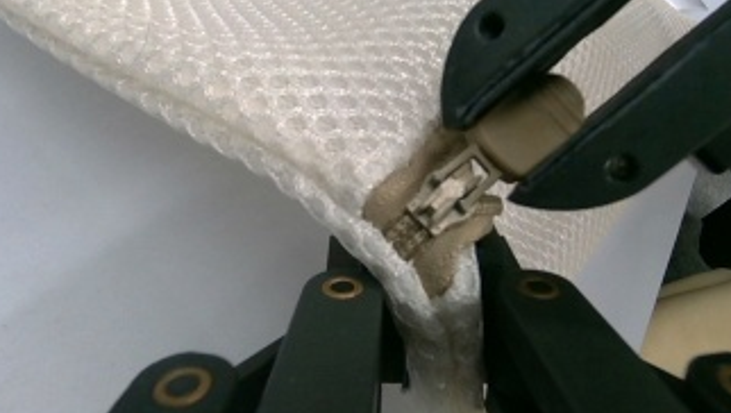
**Question:** How far away from the viewer does the surface at (35, 198) sit?
**Answer:** 10.6 cm.

**Question:** Is the surface at (39, 309) at less than 4.5 cm from the camera?
**Answer:** Nope.

**Question:** the depth at the surface at (51, 189)?
**Answer:** 10.9 cm.

**Question:** Measure how far the surface at (35, 198) and the surface at (414, 343) are from each other.
**Answer:** 8.8 cm.

